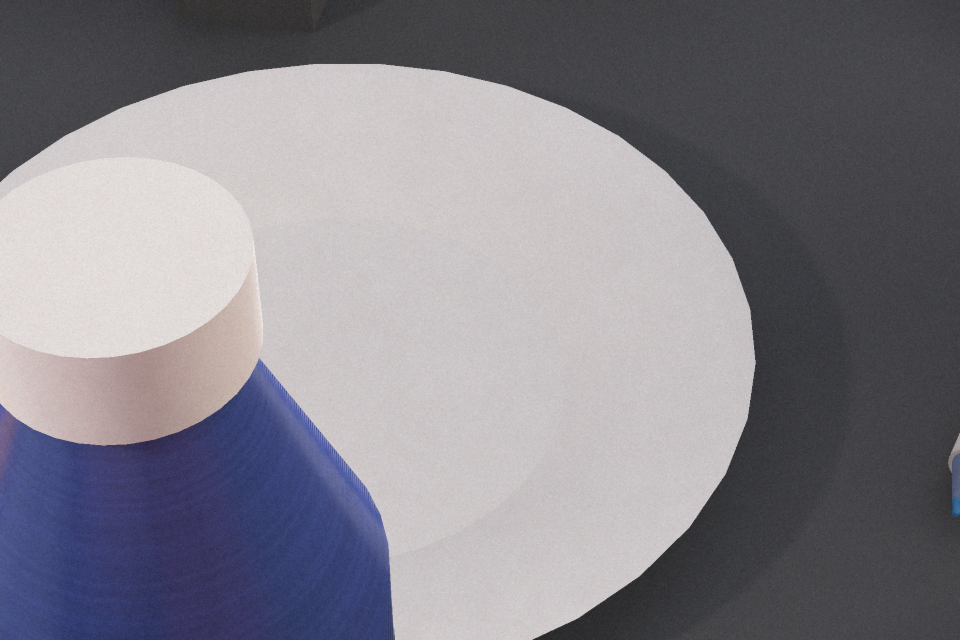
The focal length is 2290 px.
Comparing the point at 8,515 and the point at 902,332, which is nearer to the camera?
the point at 8,515

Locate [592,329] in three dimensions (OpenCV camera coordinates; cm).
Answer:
(2.3, 0.2, 46.1)

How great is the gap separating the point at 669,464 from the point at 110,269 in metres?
0.207

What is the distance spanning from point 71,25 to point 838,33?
0.181m

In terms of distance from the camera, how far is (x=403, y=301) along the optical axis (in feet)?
1.547

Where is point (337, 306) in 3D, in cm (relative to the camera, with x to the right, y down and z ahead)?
(-2.9, -0.3, 47.1)

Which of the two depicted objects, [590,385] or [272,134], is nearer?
[590,385]

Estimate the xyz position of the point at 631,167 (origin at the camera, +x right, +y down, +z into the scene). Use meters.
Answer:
(0.032, -0.032, 0.482)

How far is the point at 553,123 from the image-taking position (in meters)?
0.492

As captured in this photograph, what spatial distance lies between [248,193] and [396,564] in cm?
10.5

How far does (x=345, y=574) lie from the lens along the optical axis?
26.4 cm

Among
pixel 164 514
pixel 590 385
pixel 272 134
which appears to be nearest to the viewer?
pixel 164 514

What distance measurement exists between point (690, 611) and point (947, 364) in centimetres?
8.3

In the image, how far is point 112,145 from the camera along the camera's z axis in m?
0.490

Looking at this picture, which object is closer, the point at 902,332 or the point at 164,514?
the point at 164,514

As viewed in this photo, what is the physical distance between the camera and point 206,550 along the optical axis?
0.248m

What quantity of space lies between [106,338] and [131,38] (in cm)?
32.1

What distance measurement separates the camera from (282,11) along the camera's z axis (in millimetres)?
538

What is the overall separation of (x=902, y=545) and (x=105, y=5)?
23.7cm

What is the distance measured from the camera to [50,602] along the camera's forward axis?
0.250 m

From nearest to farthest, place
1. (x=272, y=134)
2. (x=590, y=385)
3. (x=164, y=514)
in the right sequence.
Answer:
(x=164, y=514) → (x=590, y=385) → (x=272, y=134)

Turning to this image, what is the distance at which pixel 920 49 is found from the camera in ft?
1.752

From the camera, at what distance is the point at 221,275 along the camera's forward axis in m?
0.235
